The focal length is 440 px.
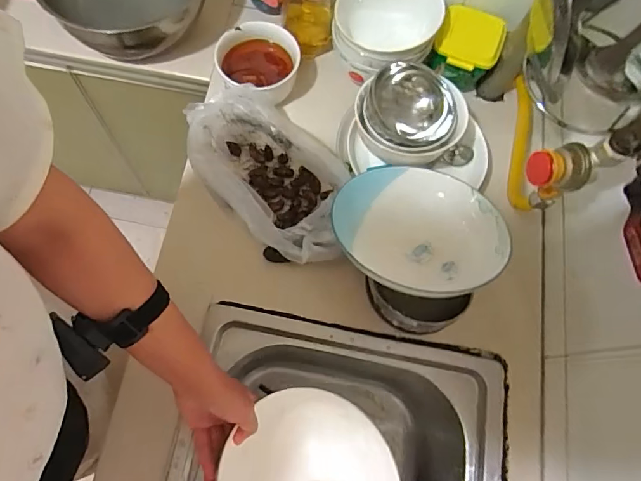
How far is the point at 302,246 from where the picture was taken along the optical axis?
0.565m

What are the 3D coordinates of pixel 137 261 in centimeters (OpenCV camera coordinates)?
(-17.6, 2.0, 40.0)

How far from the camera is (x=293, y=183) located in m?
0.650

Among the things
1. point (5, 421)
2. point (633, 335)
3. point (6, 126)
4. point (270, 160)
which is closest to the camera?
point (6, 126)

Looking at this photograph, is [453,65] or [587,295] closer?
[587,295]

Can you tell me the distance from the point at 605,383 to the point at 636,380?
1.49 inches

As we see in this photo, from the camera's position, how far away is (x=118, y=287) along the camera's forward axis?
0.392m

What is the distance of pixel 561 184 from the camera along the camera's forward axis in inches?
18.03

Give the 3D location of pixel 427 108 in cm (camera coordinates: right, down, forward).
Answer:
(14.3, -18.2, 62.2)

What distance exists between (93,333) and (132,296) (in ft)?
0.157

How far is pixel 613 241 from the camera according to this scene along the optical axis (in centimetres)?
55.7

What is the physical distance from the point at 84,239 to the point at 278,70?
1.534 ft

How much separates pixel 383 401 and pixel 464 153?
41.2cm

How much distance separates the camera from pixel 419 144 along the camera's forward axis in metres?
0.594

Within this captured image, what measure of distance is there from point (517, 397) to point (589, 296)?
0.156 m

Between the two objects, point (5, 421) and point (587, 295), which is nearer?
point (5, 421)

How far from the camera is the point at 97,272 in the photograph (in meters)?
0.375

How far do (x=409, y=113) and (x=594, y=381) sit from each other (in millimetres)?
396

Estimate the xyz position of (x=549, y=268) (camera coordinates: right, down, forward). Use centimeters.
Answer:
(30.8, 3.9, 63.4)

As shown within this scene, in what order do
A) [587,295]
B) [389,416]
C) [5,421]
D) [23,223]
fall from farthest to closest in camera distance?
1. [389,416]
2. [587,295]
3. [23,223]
4. [5,421]

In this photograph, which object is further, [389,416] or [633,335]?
[389,416]

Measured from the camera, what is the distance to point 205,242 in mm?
674

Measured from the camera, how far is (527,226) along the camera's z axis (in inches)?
26.54
